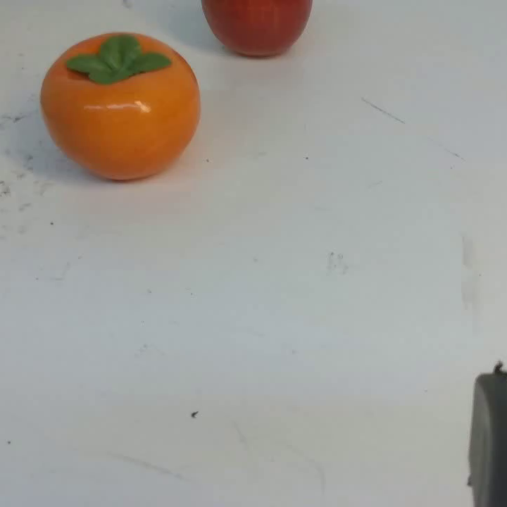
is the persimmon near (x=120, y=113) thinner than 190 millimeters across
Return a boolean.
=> true
